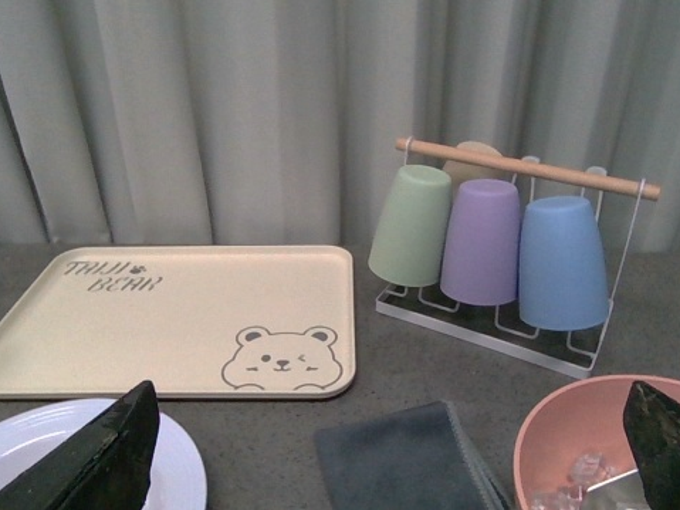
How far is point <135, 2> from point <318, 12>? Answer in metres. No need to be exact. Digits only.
0.20
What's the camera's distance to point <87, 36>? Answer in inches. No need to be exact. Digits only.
26
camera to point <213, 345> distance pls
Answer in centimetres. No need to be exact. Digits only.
59
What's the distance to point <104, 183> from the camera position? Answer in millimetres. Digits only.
757
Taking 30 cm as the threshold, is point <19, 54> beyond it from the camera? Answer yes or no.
Yes
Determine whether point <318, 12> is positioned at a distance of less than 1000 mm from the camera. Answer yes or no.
Yes
